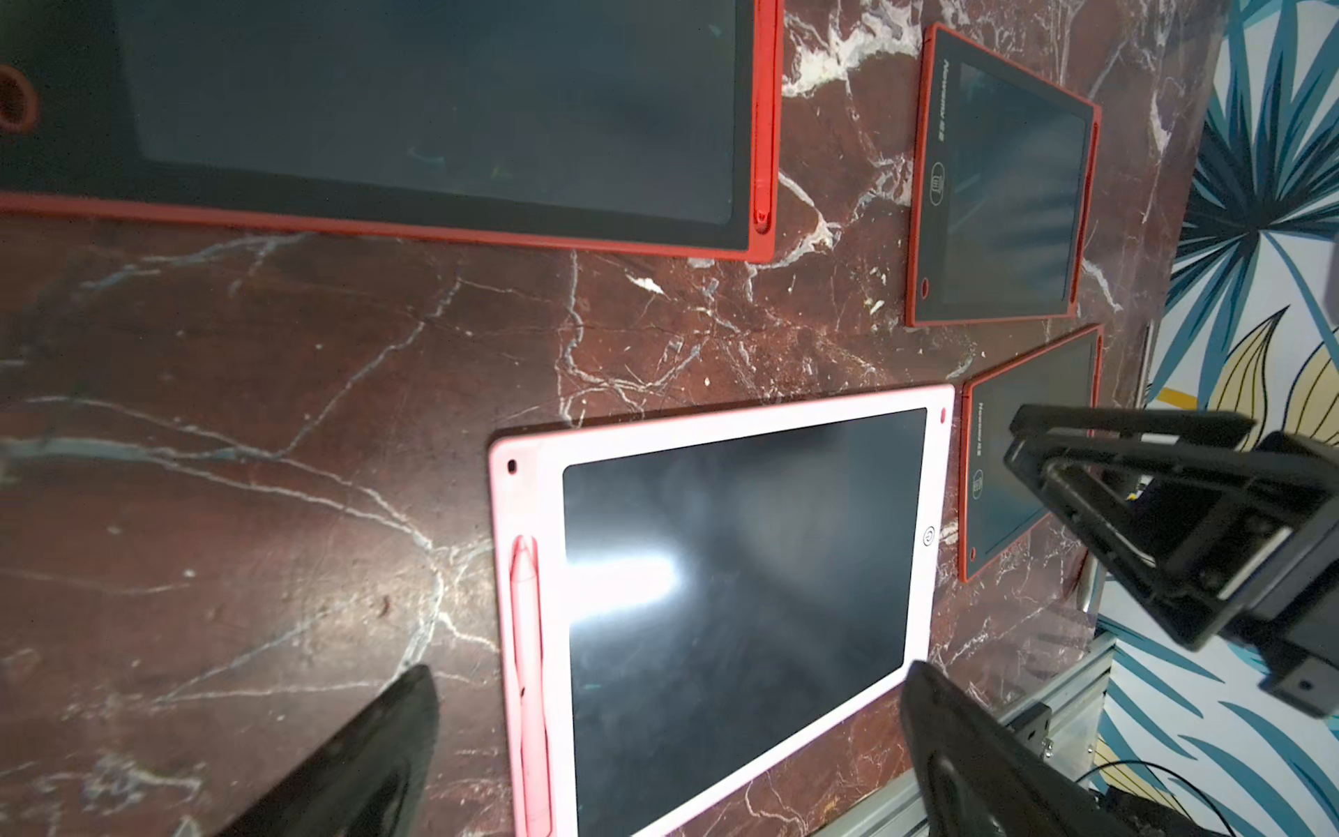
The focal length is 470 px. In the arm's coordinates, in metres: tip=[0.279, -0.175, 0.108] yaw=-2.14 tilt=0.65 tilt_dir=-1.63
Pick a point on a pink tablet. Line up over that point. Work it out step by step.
Pink tablet: pixel (718, 550)
Spot straight below the gripper: (534, 533)
Error right in the picture ≈ 0.084 m
Error up in the picture ≈ -0.027 m
Picture right, in the arm's axes = (cos(yaw), sin(yaw)) = (cos(-2.14), sin(-2.14)) = (-0.539, -0.842)
Picture up, in the arm's axes = (-sin(yaw), cos(yaw)) = (0.842, -0.539)
Move = error right × picture right + error up × picture up = 0.084 × (-0.539, -0.842) + (-0.027) × (0.842, -0.539) = (-0.068, -0.056) m
Goal = tip + move = (0.279, -0.175) + (-0.068, -0.056) = (0.211, -0.231) m
Distance to move = √((-0.068)² + (-0.056)²) = 0.088 m
Lined up before moving (within 0.02 m)? 0.088 ≥ 0.02, so no
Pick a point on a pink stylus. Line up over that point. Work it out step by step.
Pink stylus: pixel (523, 553)
Spot straight below the gripper: (534, 533)
Error right in the picture ≈ -0.004 m
Error up in the picture ≈ -0.006 m
Picture right, in the arm's axes = (cos(yaw), sin(yaw)) = (cos(-2.14), sin(-2.14)) = (-0.539, -0.842)
Picture up, in the arm's axes = (-sin(yaw), cos(yaw)) = (0.842, -0.539)
Move = error right × picture right + error up × picture up = -0.004 × (-0.539, -0.842) + (-0.006) × (0.842, -0.539) = (-0.003, 0.007) m
Goal = tip + move = (0.279, -0.175) + (-0.003, 0.007) = (0.276, -0.168) m
Distance to move = √((-0.003)² + 0.007²) = 0.008 m
Lined up before moving (within 0.02 m)? 0.008 < 0.02, so yes
